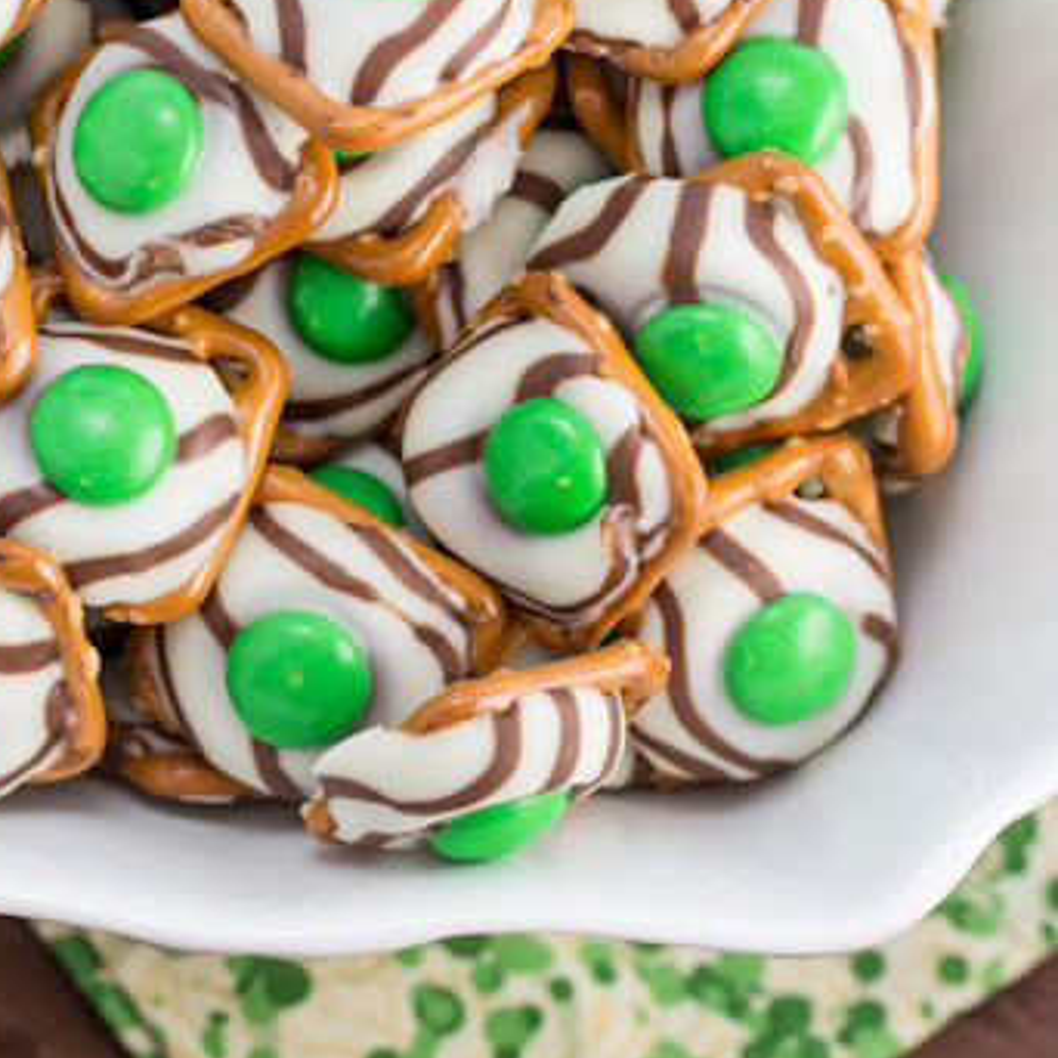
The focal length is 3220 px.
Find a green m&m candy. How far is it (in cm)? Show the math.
Pixel: (790, 660)
Edge pixels: (734, 706), (842, 610)
Span in pixels = √((842 − 734)² + (706 − 610)²) = 144 px
Actual span ≈ 1.4 cm
Depth = focal length × actual span ÷ span in pixels = 3220 × 1.4 ÷ 144 = 31.3 cm
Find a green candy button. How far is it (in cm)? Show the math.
Pixel: (298, 679)
Edge pixels: (227, 651), (363, 706)
Span in pixels = √((363 − 227)² + (706 − 651)²) = 147 px
Actual span ≈ 1.3 cm
Depth = focal length × actual span ÷ span in pixels = 3220 × 1.3 ÷ 147 = 28.5 cm
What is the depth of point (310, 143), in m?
0.293
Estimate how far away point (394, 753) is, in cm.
28.4
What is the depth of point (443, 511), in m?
0.300
